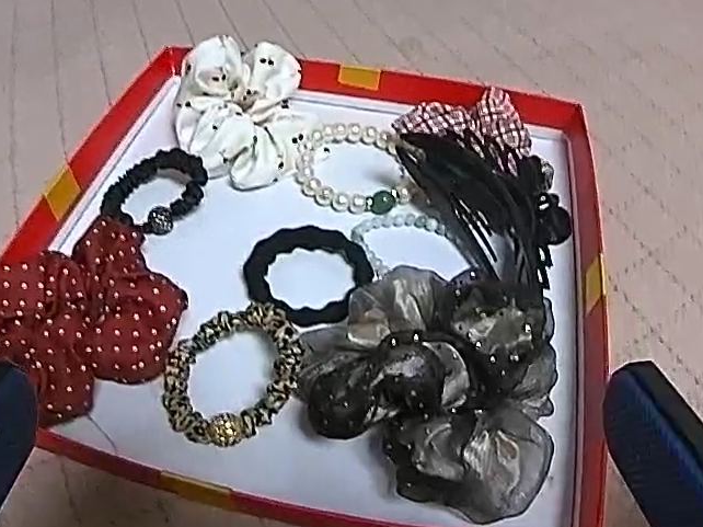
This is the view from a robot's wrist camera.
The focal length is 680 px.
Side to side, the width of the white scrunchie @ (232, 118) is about 78 millimeters.
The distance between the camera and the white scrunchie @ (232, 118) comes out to 347 millimeters.
